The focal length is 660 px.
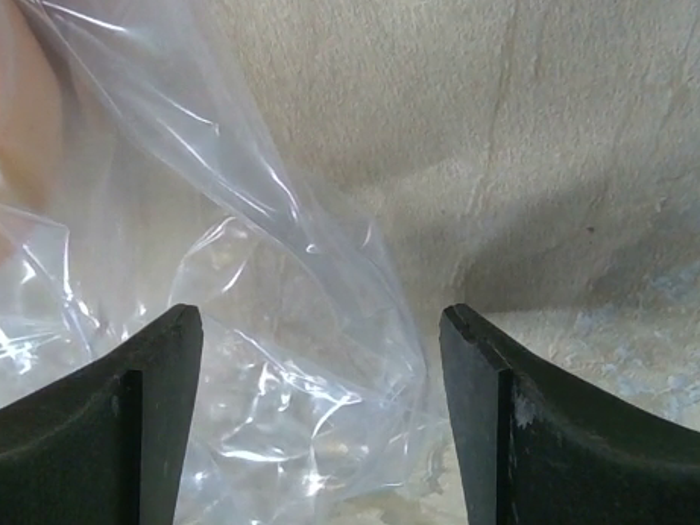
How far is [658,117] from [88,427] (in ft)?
0.335

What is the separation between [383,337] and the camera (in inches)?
6.66

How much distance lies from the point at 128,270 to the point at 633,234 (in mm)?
126

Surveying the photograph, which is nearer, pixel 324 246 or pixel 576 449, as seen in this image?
pixel 576 449

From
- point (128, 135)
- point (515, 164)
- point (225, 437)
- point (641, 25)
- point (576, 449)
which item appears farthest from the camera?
point (225, 437)

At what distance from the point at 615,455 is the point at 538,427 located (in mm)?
17

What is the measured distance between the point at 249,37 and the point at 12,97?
0.048 m

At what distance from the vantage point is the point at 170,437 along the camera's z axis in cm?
11.9

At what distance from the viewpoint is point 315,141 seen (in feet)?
0.461

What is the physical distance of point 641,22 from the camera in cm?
10.5

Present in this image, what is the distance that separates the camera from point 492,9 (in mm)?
111

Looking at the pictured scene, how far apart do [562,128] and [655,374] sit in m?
0.064

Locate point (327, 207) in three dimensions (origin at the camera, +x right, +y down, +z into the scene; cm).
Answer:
(-0.5, -1.3, 14.9)

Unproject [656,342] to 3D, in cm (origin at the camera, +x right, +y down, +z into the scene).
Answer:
(6.6, 1.7, 14.2)

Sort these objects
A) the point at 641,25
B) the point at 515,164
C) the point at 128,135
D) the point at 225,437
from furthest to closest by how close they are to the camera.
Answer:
the point at 225,437
the point at 128,135
the point at 515,164
the point at 641,25

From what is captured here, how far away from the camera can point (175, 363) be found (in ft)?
0.400

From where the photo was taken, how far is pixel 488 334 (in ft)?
0.400

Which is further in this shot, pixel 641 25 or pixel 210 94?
pixel 210 94

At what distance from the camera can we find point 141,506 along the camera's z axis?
0.327 ft

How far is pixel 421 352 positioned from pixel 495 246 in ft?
0.131

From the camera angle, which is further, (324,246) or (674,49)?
(324,246)

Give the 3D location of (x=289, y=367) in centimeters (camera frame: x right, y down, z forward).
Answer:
(-1.7, 3.0, 18.7)

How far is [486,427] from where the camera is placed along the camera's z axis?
0.358 feet
